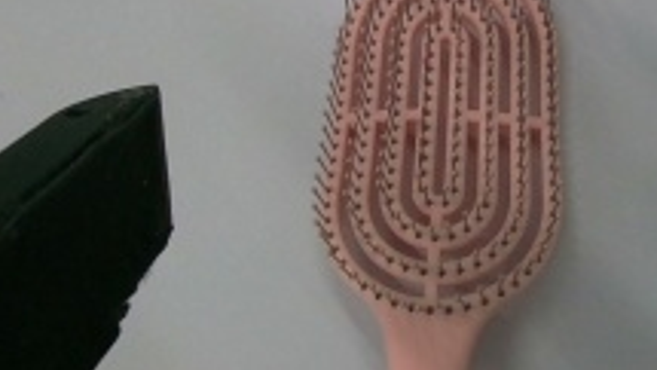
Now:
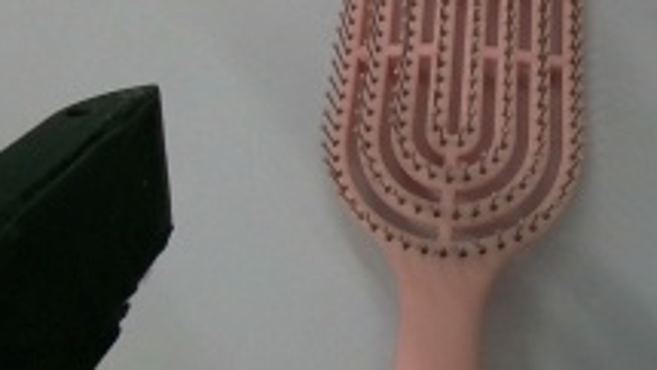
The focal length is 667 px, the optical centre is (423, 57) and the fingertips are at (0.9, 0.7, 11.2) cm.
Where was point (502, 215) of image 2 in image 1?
[486, 271]
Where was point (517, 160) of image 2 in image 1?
[500, 218]
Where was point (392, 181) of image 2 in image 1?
[380, 241]
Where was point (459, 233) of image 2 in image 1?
[445, 290]
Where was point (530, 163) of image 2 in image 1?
[511, 221]
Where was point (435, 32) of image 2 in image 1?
[420, 97]
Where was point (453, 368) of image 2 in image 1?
out of view
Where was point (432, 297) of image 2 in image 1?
[419, 352]
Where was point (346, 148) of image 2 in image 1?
[337, 210]
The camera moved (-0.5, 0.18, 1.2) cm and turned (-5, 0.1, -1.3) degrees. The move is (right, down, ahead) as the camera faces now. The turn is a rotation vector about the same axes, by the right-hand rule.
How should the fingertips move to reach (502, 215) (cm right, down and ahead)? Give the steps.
Match in image 1: (486, 271)
Lens distortion: small
Without the rotation = (486, 271) rotated by (5, -0.1, 1.3) degrees = (479, 210)
Parallax in x = 479 - 502 = -23 px
Pixels from centre = 479 - 423 = 56 px
Depth = (focal length · move right - pixels from centre · move ahead) / parallax = (667 · (-0.5) - 56 · 1.2) / (-23) = (-333.5 - 67.2) / (-23) = -400.7 / (-23) = 17.4 cm
Right of the camera = (x - centre x) · depth / focal length = (502 - 423) · 17.4 / 667 = 2.1 cm
Down from the camera = (y - centre y) · depth / focal length = (215 - 57) · 17.4 / 667 = 4.1 cm
From the fingertips = (right, down, depth) - fingertips = (2.1, 4.1, 17.4) - (0.9, 0.7, 11.2) = (1.2, 3.4, 6.2) cm
Is that point where the fingertips would close? no
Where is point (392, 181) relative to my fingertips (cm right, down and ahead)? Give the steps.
Match in image 1: (380, 241)
Lens distortion: small
Without the rotation = (380, 241) rotated by (5, -0.1, 1.3) degrees = (376, 179)
Parallax in x = 376 - 392 = -16 px
Pixels from centre = 376 - 423 = -47 px
Depth = (focal length · move right - pixels from centre · move ahead) / parallax = (667 · (-0.5) - (-47) · 1.2) / (-16) = (-333.5 - (-56.4)) / (-16) = -277.1 / (-16) = 17.3 cm
Right of the camera = (x - centre x) · depth / focal length = (392 - 423) · 17.3 / 667 = -0.8 cm
Down from the camera = (y - centre y) · depth / focal length = (181 - 57) · 17.3 / 667 = 3.2 cm
From the fingertips = (right, down, depth) - fingertips = (-0.8, 3.2, 17.3) - (0.9, 0.7, 11.2) = (-1.7, 2.5, 6.1) cm
Is that point where the fingertips would close? no
